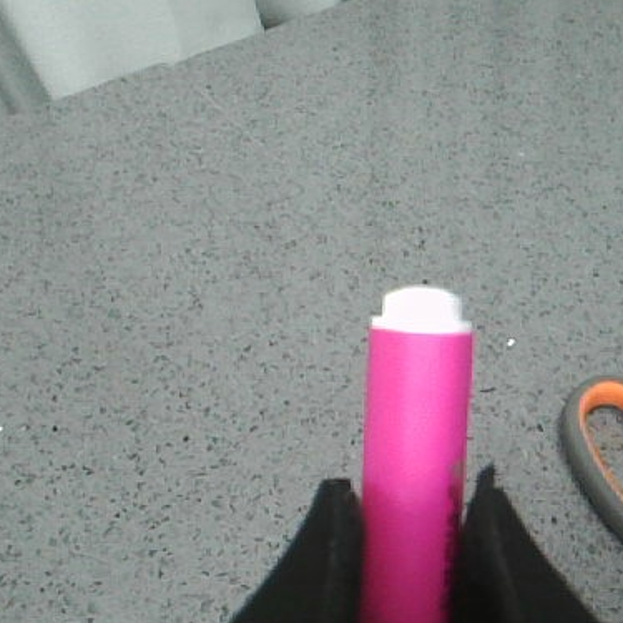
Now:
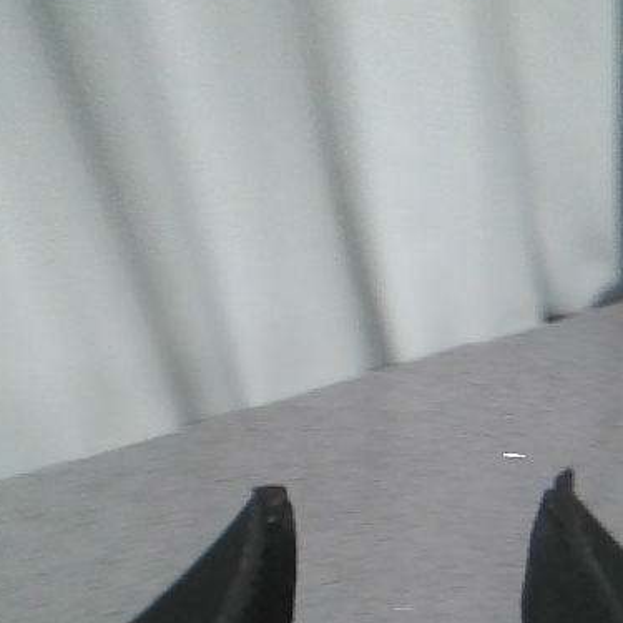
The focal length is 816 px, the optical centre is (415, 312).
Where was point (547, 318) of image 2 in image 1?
[270, 24]
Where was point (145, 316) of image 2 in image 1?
out of view
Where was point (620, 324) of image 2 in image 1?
[364, 21]
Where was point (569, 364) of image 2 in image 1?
[292, 76]
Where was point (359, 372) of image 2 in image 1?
[2, 118]
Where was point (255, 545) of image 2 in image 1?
on the gripper
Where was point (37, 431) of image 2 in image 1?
out of view
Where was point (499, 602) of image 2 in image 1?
[156, 389]
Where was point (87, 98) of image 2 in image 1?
out of view
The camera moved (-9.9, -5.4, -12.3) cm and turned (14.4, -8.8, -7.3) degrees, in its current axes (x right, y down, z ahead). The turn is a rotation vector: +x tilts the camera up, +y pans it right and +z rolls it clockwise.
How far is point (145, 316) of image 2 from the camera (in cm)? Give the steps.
Same point in image 1: out of view, so can't triangulate
Estimated depth ≈ 50.4 cm
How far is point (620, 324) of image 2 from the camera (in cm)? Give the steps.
Same point in image 1: (364, 21)
Lens distortion: small
Corrected for the turn = (364, 21) rotated by (-14.4, 8.8, 7.3) degrees = (512, 240)
Disparity in x = 512 − 620 = -108 px
Pixels from centre = 512 − 415 = 97 px
Depth = (focal length × move right − pixels from centre × move ahead) ÷ disparity = (816 × (-9.9) − 97 × (-12.3)) ÷ (-108) = (-8078.4 − (-1193.1)) ÷ (-108) = -6885.3 ÷ (-108) = 63.8 cm
